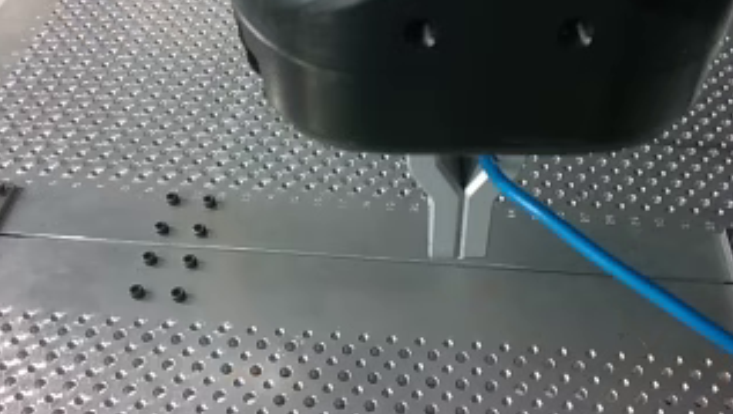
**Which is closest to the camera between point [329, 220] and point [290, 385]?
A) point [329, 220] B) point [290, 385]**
B)

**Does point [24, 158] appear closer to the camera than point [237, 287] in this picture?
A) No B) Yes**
A)

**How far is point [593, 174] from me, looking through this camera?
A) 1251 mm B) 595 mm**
B)

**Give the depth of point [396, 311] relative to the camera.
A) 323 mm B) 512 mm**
B)

